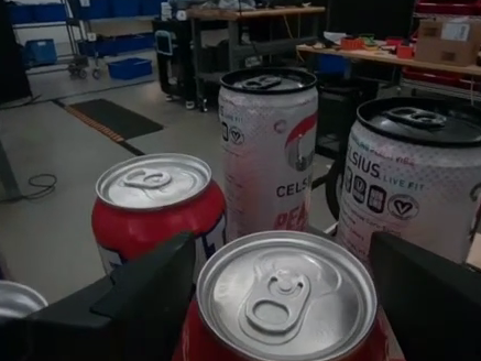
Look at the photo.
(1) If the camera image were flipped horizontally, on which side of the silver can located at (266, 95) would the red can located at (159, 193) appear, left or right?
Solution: right
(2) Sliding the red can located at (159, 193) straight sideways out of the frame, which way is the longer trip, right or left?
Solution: right
